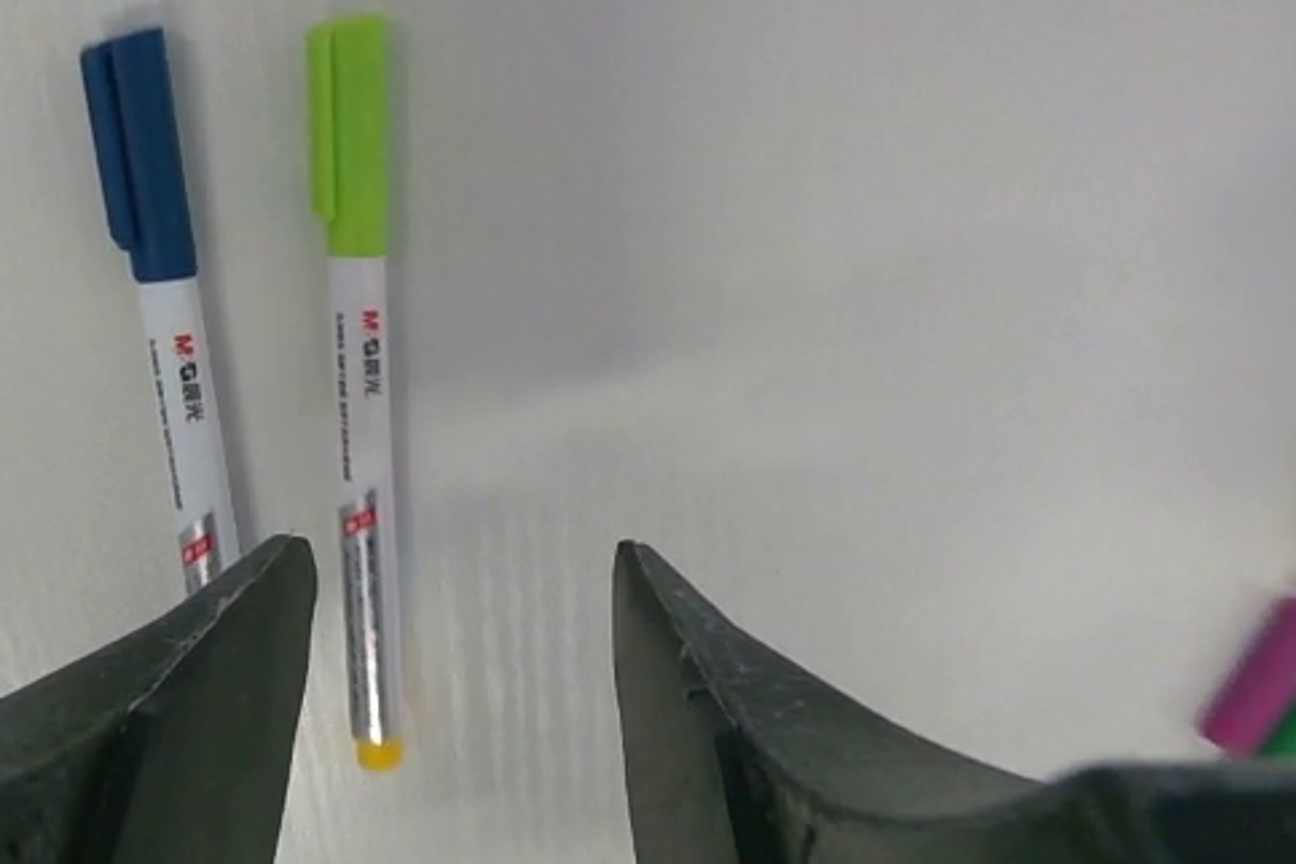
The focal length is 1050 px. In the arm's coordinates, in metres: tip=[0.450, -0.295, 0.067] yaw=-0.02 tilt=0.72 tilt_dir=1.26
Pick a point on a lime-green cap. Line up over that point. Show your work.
Lime-green cap: at (350, 49)
Spot straight below the gripper: (446, 480)
Offset right in the image ≈ -0.018 m
Offset up in the image ≈ 0.078 m
Image right, in the arm's axes = (cos(yaw), sin(yaw)) = (cos(-0.02), sin(-0.02)) = (1.000, -0.020)
Image up, in the arm's axes = (-sin(yaw), cos(yaw)) = (0.020, 1.000)
Move = offset right × image right + offset up × image up = -0.018 × (1.000, -0.020) + 0.078 × (0.020, 1.000) = (-0.016, 0.078) m
Target = tip + move = (0.450, -0.295) + (-0.016, 0.078) = (0.434, -0.217) m
Distance to move = √((-0.016)² + 0.078²) = 0.080 m
Already lined up (within 0.02 m)? 0.080 ≥ 0.02, so no
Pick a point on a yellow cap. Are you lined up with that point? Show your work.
Yellow cap: at (385, 755)
Spot straight below the gripper: (446, 480)
Offset right in the image ≈ -0.014 m
Offset up in the image ≈ -0.053 m
Image right, in the arm's axes = (cos(yaw), sin(yaw)) = (cos(-0.02), sin(-0.02)) = (1.000, -0.020)
Image up, in the arm's axes = (-sin(yaw), cos(yaw)) = (0.020, 1.000)
Move = offset right × image right + offset up × image up = -0.014 × (1.000, -0.020) + (-0.053) × (0.020, 1.000) = (-0.015, -0.053) m
Target = tip + move = (0.450, -0.295) + (-0.015, -0.053) = (0.435, -0.348) m
Distance to move = √((-0.015)² + (-0.053)²) = 0.055 m
Lined up (within 0.02 m)? 0.055 ≥ 0.02, so no
